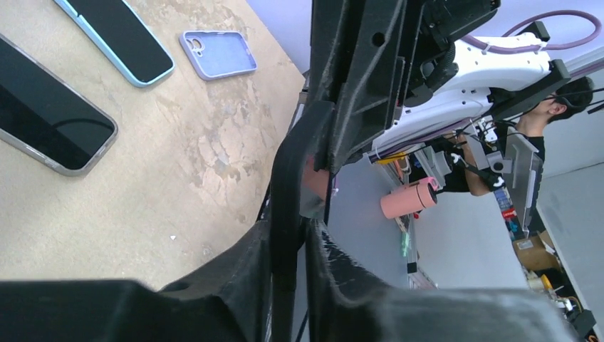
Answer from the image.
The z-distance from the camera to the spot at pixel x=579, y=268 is 239 centimeters.
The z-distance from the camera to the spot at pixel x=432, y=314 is 3 centimeters.
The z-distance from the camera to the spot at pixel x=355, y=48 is 18 centimeters.
